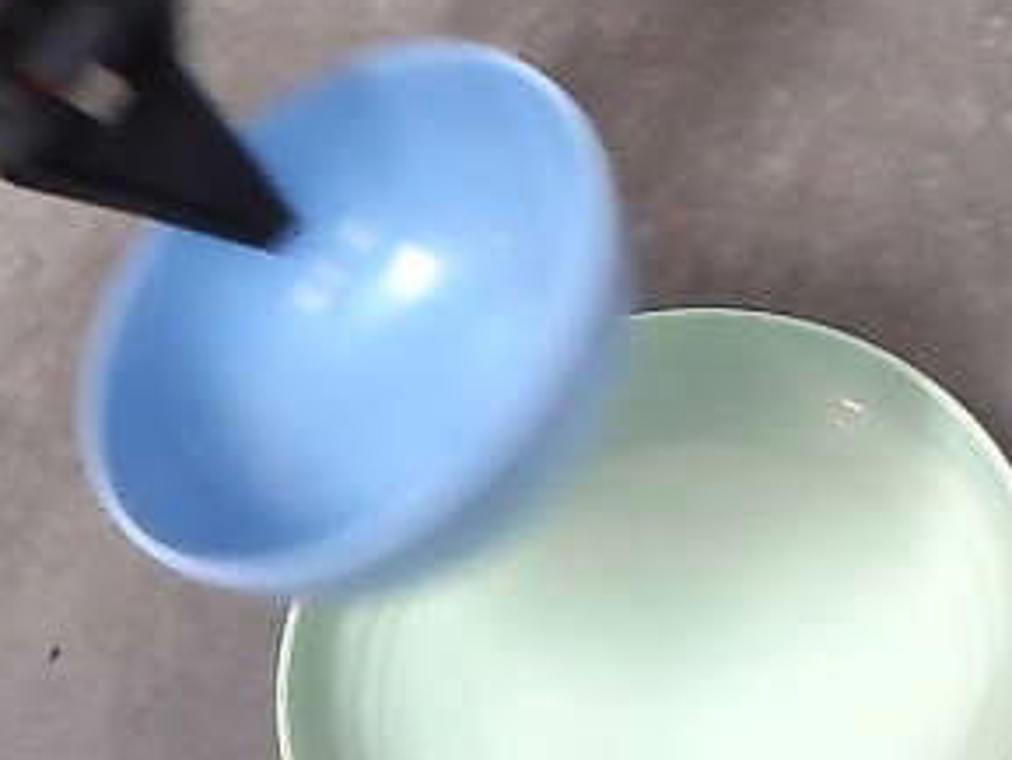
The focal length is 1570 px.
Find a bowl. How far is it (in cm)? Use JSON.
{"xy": [351, 327], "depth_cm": 41.6}
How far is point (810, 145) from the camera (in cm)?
49.3
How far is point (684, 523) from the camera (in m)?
0.44
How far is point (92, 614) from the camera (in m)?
0.50
